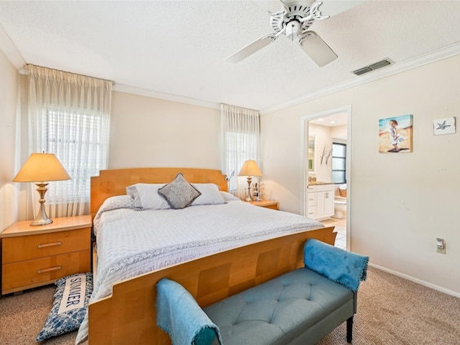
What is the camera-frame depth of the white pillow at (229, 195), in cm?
337.7
